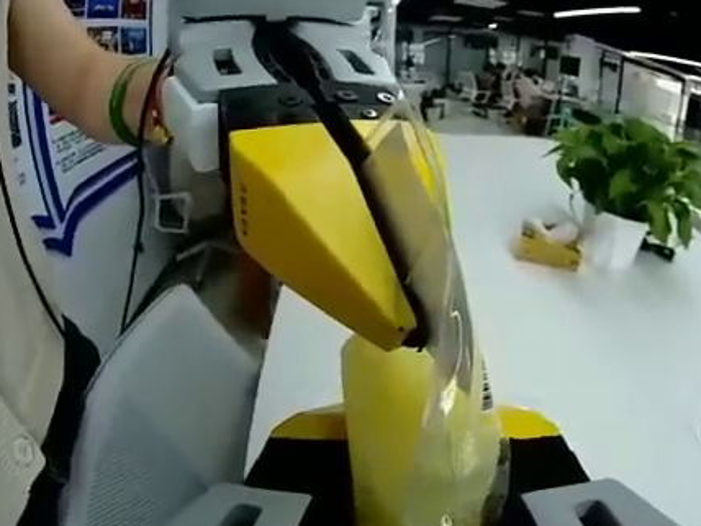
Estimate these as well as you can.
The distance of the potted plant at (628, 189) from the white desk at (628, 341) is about 10.2 in.
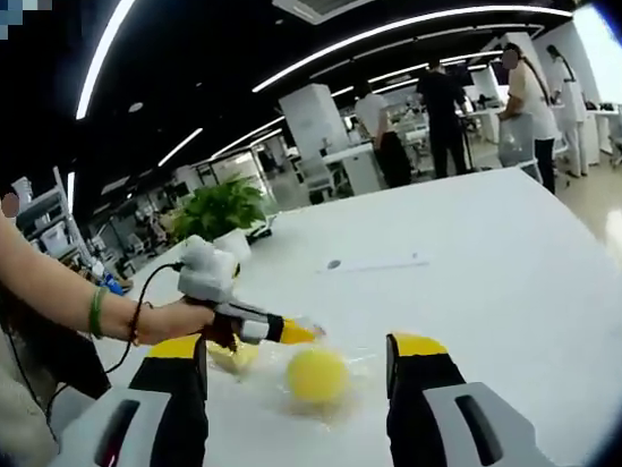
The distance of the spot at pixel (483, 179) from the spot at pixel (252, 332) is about 37.3 in.
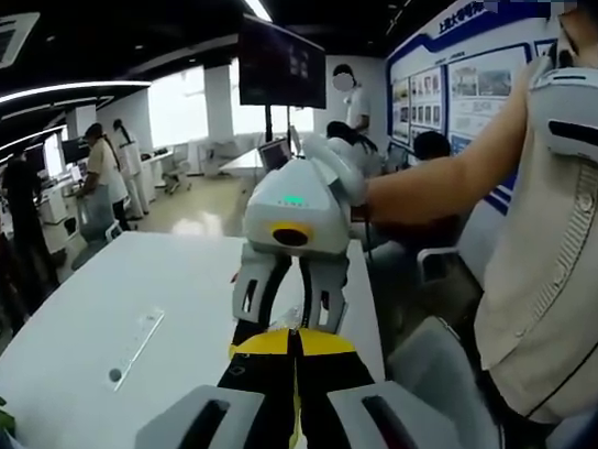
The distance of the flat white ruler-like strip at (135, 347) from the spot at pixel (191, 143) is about 192.0 in.
